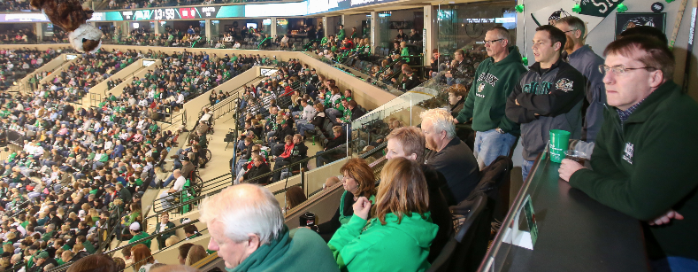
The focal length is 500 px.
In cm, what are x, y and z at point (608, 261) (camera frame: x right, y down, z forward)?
(66, 32, 131)

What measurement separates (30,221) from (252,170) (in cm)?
505

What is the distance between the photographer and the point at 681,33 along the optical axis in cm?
435

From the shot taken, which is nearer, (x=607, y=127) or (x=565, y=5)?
(x=607, y=127)

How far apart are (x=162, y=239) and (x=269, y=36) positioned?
1981 centimetres

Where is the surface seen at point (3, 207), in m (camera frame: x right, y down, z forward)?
(-8.51, 1.76, 12.02)

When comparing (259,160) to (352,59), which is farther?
(352,59)

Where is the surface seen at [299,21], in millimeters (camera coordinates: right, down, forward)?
(-2941, -6759, 29313)

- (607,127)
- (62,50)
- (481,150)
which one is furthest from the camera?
(62,50)

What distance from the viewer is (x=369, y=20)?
22.7 meters

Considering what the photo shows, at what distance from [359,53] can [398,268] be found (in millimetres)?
15025

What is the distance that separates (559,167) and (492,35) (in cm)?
201

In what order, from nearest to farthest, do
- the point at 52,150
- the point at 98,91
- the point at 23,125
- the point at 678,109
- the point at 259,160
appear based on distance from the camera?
the point at 678,109 < the point at 259,160 < the point at 52,150 < the point at 23,125 < the point at 98,91

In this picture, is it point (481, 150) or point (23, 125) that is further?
point (23, 125)

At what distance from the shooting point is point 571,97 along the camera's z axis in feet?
9.85

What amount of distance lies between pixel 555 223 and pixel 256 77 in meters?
19.8

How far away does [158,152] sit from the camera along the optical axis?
1286cm

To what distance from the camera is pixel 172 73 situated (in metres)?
21.5

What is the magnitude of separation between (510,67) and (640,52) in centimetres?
227

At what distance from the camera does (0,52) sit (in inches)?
1248

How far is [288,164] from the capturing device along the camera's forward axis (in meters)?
7.81

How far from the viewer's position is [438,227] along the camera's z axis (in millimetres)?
2179

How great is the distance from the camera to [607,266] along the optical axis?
50.6 inches
